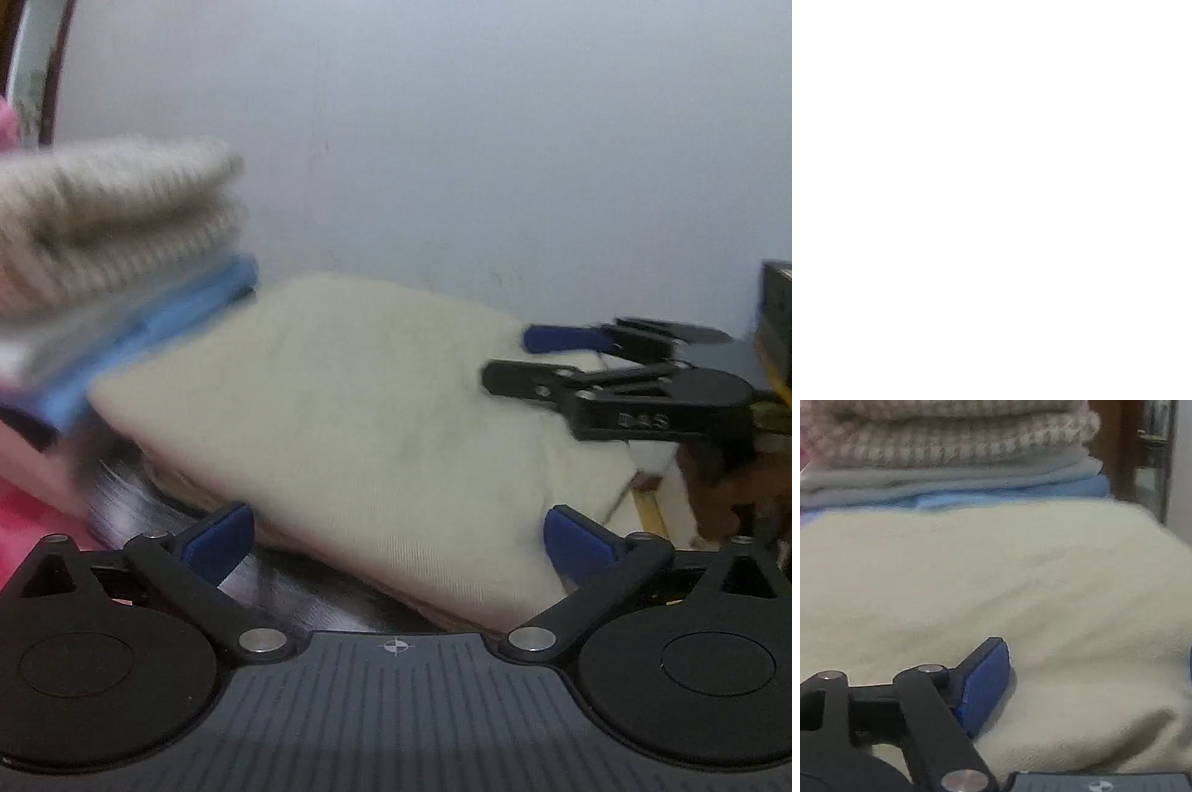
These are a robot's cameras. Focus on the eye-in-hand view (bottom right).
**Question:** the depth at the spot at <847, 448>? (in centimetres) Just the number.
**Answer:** 31.6

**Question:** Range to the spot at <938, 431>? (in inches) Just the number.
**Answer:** 12.9

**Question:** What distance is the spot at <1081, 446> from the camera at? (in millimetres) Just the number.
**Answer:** 348

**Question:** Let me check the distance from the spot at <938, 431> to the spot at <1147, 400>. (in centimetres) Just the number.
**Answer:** 240.2

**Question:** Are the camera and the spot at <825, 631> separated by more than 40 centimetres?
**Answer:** No.

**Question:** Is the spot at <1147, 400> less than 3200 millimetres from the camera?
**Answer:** Yes.

